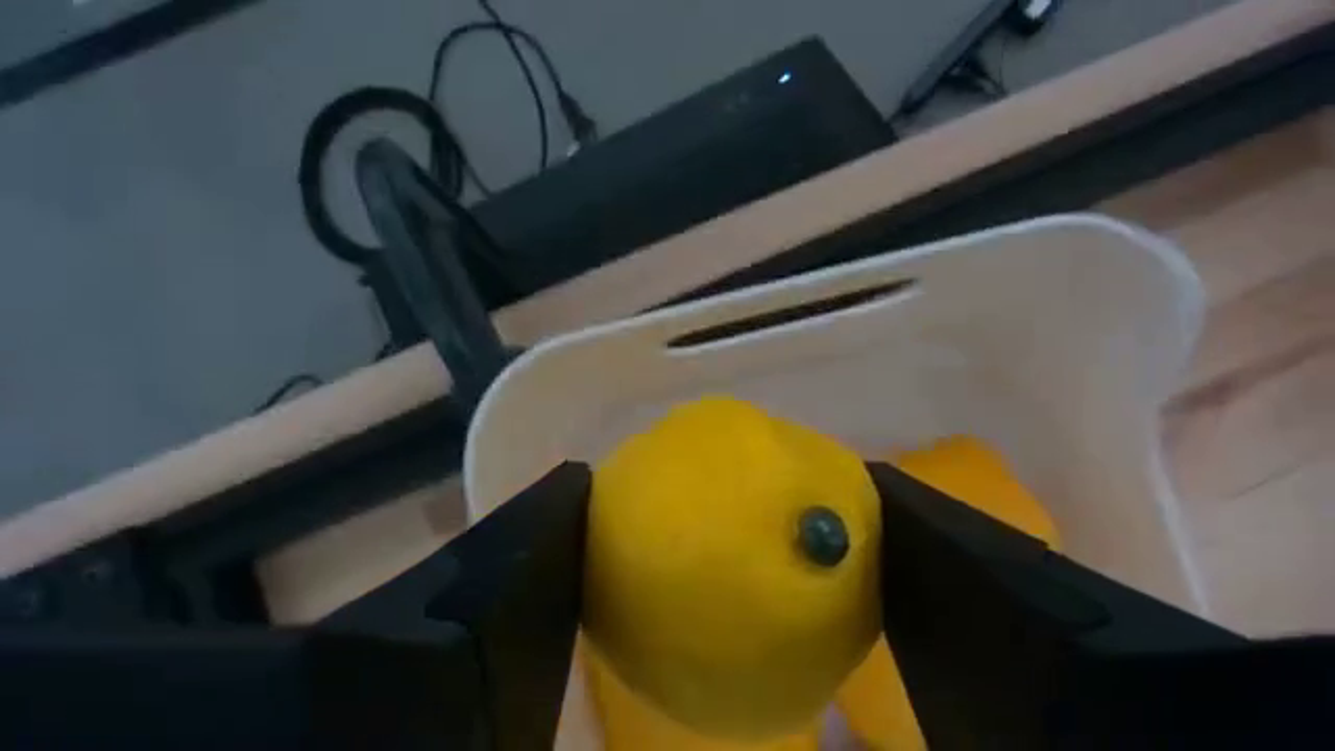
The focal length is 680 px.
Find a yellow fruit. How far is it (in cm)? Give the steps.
Position in the image: (731, 626)
Endpoints: (587, 561), (877, 576)
Apparent size = sqrt((877 - 587)^2 + (576 - 561)^2) = 290 px
Actual size ≈ 3.8 cm
Distance from the camera = focal length * actual size / apparent size = 680 * 3.8 / 290 = 8.9 cm
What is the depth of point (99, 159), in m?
1.131
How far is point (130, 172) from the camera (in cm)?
112.4
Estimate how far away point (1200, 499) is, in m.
0.190
